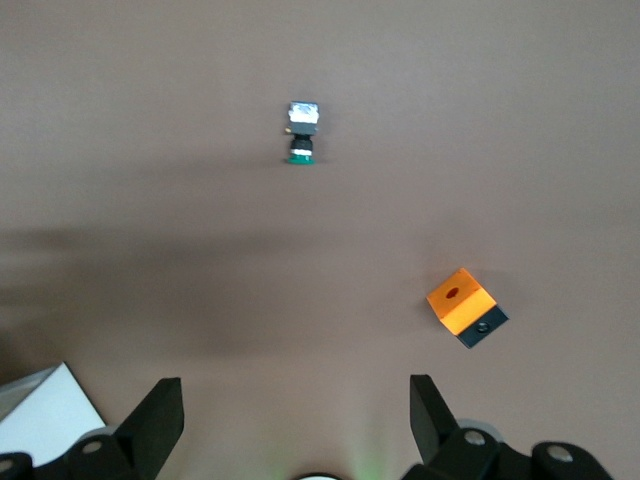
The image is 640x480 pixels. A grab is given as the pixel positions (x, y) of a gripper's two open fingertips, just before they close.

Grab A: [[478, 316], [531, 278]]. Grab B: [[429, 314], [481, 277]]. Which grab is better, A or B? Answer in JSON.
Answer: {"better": "B", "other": "finger_hits_object"}

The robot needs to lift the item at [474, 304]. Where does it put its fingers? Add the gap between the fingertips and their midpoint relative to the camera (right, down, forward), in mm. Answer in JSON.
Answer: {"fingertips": [[443, 329], [492, 289]], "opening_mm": 90, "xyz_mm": [208, 98, 552]}

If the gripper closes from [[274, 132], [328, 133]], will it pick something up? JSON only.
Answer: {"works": true}

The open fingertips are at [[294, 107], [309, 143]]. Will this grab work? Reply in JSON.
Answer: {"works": false, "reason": "too_narrow"}

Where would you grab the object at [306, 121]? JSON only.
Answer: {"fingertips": [[279, 131], [323, 133]]}

